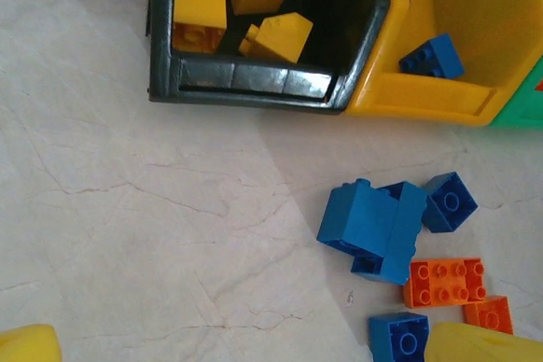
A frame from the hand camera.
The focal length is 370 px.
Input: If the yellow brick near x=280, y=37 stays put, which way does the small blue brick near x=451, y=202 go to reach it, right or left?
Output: Left
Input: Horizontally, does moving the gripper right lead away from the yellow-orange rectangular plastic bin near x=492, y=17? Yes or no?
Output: No
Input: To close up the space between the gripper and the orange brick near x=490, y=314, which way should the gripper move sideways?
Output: Right
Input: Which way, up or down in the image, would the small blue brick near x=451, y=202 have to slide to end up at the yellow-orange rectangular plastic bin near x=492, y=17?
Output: Up
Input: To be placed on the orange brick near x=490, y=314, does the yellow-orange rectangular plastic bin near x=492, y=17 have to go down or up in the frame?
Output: Down
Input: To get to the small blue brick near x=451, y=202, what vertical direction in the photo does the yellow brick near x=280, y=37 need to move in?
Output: Down
